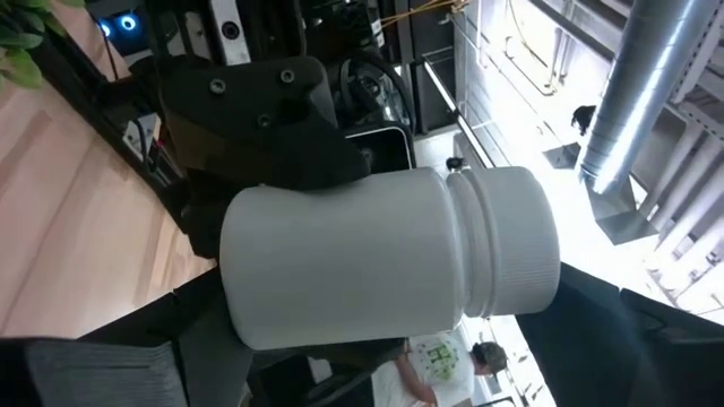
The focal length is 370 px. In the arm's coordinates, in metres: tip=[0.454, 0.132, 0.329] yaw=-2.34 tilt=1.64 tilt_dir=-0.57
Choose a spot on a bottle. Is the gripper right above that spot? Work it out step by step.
Bottle: at (373, 260)
Where the gripper would land: left of the image
Offset right in the image ≈ -0.015 m, ignoring height (the point only appears right of the landing spot because of the viewpoint)
Offset up in the image ≈ -0.037 m
Image right, in the arm's axes = (cos(yaw), sin(yaw)) = (cos(-2.34), sin(-2.34)) = (-0.696, -0.718)
Image up, in the arm's axes = (-sin(yaw), cos(yaw)) = (0.718, -0.696)
Move = offset right × image right + offset up × image up = -0.015 × (-0.696, -0.718) + (-0.037) × (0.718, -0.696) = (-0.016, 0.037) m
Target = tip + move = (0.454, 0.132) + (-0.016, 0.037) = (0.438, 0.169) m
Length of the move = √((-0.016)² + 0.037²) = 0.040 m
Lined up (within 0.02 m)? 0.040 ≥ 0.02, so no
